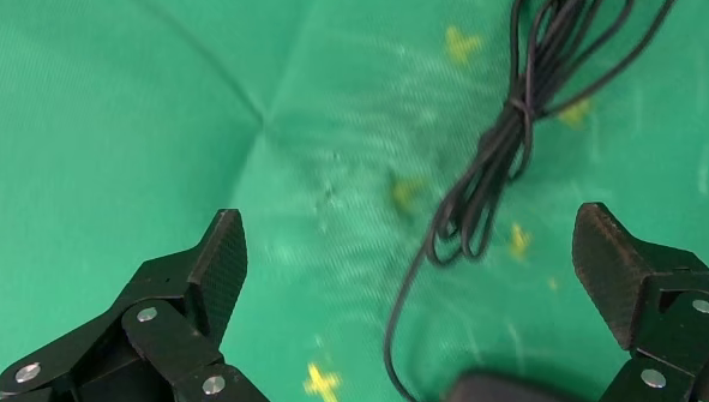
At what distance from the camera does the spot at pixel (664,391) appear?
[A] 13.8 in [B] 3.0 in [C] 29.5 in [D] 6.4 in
[B] 3.0 in
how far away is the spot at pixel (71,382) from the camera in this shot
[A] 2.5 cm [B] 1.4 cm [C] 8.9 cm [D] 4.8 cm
[C] 8.9 cm
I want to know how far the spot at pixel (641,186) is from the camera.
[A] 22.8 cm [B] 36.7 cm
[A] 22.8 cm
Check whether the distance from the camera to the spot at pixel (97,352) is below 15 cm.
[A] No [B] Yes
[B] Yes
